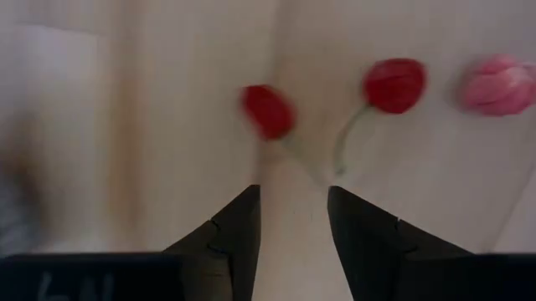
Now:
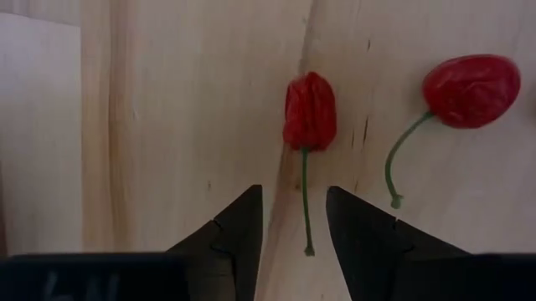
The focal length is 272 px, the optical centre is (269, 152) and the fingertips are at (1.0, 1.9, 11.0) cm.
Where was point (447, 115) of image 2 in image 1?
[380, 105]
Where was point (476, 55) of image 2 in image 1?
[395, 59]
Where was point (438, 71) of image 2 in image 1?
[371, 71]
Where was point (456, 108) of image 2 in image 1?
[385, 99]
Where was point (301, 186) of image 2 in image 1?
[275, 166]
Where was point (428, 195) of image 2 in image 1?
[371, 168]
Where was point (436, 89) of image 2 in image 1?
[371, 85]
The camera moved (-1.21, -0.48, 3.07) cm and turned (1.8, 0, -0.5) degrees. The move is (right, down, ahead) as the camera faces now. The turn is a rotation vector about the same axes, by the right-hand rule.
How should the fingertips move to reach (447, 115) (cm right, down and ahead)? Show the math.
Same point in image 1: (380, 105)
Lens distortion: small
Corrected for the turn = (380, 105) rotated by (-1.8, 0, 0.5) degrees = (380, 115)
Shift in x = 380 - 447 = -67 px
Pixels from centre = 380 - 269 = 111 px
Depth = (focal length · move right - pixels from centre · move ahead) / shift = (272 · (-1.21) - 111 · 3.07) / (-67) = (-329.12 - 340.77) / (-67) = -669.89 / (-67) = 10.0 cm
Right of the camera = (x - centre x) · depth / focal length = (447 - 269) · 10.0 / 272 = 6.5 cm
Down from the camera = (y - centre y) · depth / focal length = (115 - 152) · 10.0 / 272 = -1.4 cm
From the fingertips = (right, down, depth) - fingertips = (6.5, -1.4, 10.0) - (1.0, 1.9, 11.0) = (5.5, -3.3, -1.0) cm
Between the fingers? no
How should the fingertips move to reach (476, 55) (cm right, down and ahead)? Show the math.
Same point in image 1: (395, 59)
Lens distortion: small
Corrected for the turn = (395, 59) rotated by (-1.8, 0, 0.5) degrees = (394, 70)
Shift in x = 394 - 476 = -82 px
Pixels from centre = 394 - 269 = 125 px
Depth = (focal length · move right - pixels from centre · move ahead) / shift = (272 · (-1.21) - 125 · 3.07) / (-82) = (-329.12 - 383.75) / (-82) = -712.87 / (-82) = 8.7 cm
Right of the camera = (x - centre x) · depth / focal length = (476 - 269) · 8.7 / 272 = 6.6 cm
Down from the camera = (y - centre y) · depth / focal length = (55 - 152) · 8.7 / 272 = -3.1 cm
From the fingertips = (right, down, depth) - fingertips = (6.6, -3.1, 8.7) - (1.0, 1.9, 11.0) = (5.6, -5.0, -2.3) cm
Between the fingers? no
